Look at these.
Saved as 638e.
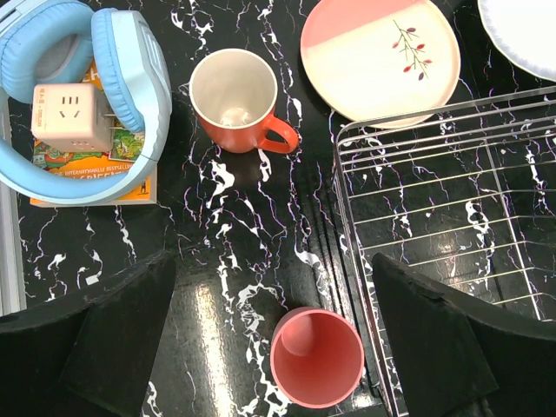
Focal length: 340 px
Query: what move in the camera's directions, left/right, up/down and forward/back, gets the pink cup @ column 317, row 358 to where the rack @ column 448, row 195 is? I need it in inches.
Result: right 6.8; up 6.7; forward 2.9
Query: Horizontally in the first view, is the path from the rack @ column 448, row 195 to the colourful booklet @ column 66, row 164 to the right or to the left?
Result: left
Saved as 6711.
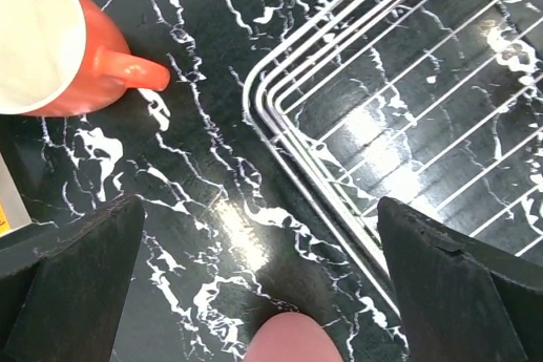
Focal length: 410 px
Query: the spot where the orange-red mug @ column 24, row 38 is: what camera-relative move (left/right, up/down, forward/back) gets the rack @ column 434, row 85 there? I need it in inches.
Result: left 11.2; up 1.0; back 1.4
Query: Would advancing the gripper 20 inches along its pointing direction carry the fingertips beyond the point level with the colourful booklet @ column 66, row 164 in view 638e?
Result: yes
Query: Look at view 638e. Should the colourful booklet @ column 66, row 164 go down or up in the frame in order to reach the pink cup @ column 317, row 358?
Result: down
